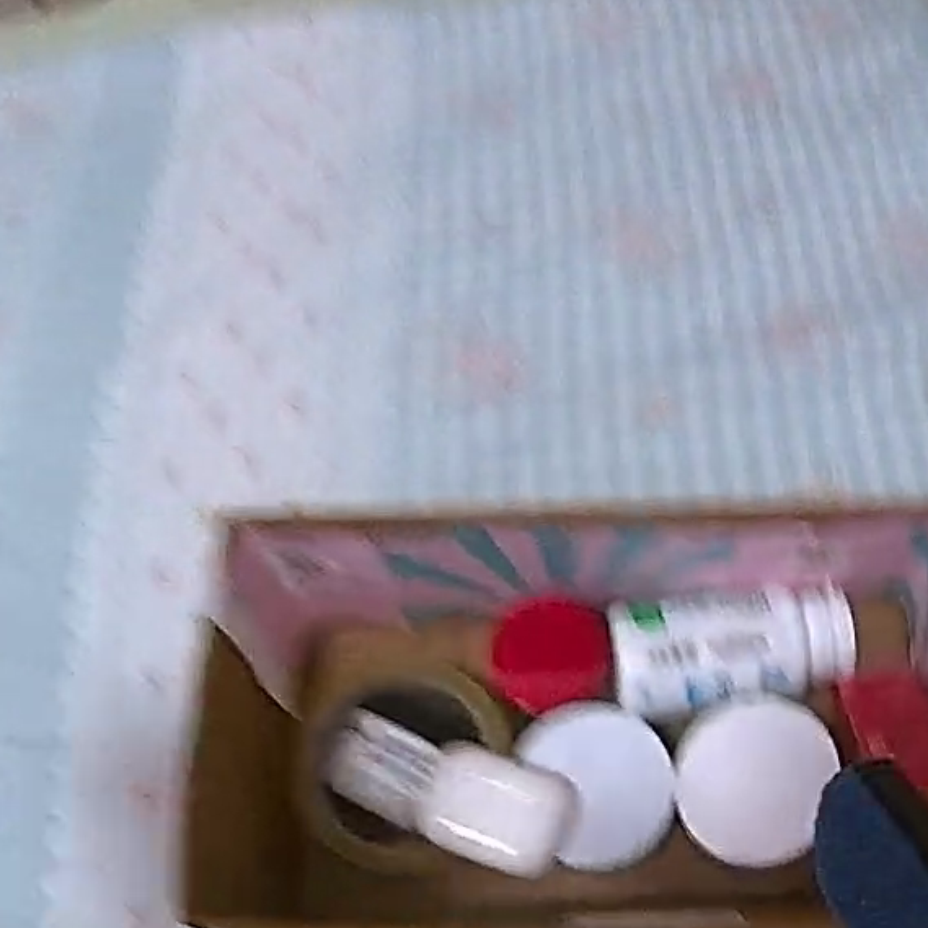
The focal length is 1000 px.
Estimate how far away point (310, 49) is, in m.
0.663
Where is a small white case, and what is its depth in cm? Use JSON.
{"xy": [504, 808], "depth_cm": 37.0}
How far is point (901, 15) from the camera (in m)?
0.587
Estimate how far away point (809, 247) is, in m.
0.515
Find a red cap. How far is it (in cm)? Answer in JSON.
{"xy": [543, 653], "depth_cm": 40.8}
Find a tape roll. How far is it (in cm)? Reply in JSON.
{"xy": [473, 695], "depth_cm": 40.7}
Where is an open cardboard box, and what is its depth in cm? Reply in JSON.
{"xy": [230, 839], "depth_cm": 37.5}
